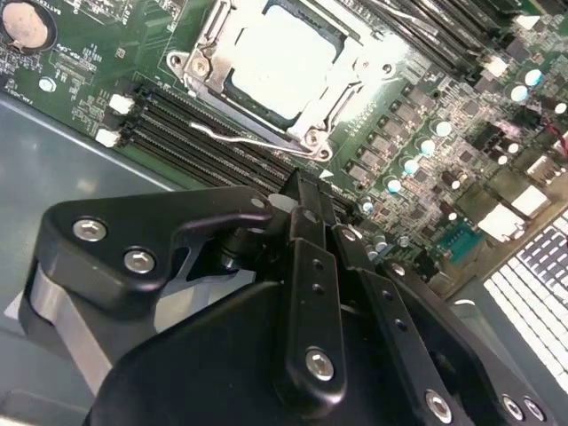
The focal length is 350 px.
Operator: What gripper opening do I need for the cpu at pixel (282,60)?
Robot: 4.7 cm
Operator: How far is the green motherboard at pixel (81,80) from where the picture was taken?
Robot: 18.5 cm
